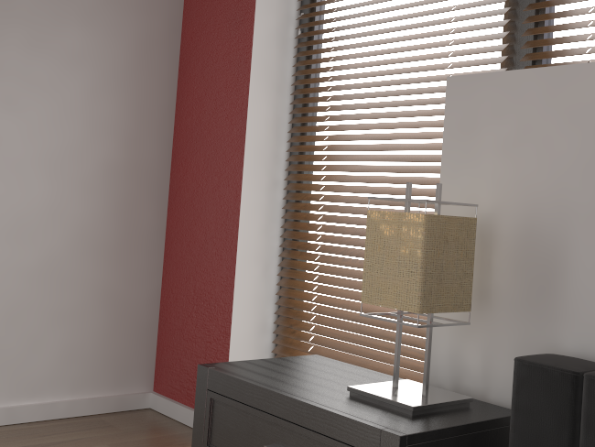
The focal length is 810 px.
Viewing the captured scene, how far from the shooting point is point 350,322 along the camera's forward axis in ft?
8.93

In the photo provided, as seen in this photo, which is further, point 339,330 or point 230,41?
point 230,41

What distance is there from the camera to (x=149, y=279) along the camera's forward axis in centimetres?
326

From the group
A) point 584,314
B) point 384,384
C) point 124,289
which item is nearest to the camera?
point 584,314

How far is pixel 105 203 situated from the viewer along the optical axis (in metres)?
3.11

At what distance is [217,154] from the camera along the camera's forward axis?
3031 millimetres

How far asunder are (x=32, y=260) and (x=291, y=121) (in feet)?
3.48

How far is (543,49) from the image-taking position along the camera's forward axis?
2.22 meters

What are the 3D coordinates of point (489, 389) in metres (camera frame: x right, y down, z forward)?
(0.45, 0.39, 1.93)

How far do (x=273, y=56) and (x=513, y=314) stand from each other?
1.47 m

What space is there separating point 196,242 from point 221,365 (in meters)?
1.09

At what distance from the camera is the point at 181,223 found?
320cm

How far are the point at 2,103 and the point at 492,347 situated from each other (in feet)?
6.19

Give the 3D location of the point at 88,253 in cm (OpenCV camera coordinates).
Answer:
(-79, 11, 308)

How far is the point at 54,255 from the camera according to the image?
300 centimetres

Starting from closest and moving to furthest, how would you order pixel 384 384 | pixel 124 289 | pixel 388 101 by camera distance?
1. pixel 384 384
2. pixel 388 101
3. pixel 124 289

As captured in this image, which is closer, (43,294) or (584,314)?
(584,314)

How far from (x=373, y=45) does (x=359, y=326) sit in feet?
3.04

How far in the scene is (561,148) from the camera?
1800mm

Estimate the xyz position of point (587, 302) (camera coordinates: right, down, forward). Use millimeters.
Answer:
(621, 169, 1741)

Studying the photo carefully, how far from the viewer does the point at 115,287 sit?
317 centimetres

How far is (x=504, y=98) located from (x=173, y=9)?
5.74 ft

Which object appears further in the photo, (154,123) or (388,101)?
(154,123)
